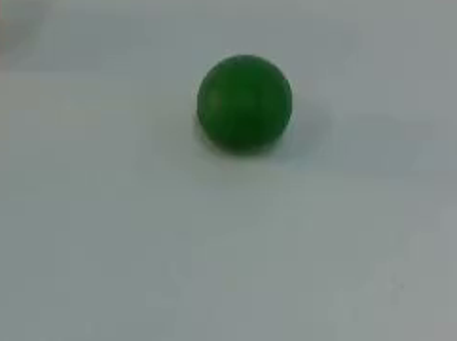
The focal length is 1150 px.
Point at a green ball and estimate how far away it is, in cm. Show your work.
Location: (241, 105)
Edge pixels: (244, 55), (244, 154)
Size in the image = 154 − 55 = 99 px
Real size ≈ 4.5 cm
Depth = focal length × real size / size in the image = 1150 × 4.5 / 99 = 52.3 cm
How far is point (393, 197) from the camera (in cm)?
51.5
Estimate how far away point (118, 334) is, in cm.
47.1
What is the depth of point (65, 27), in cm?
60.1
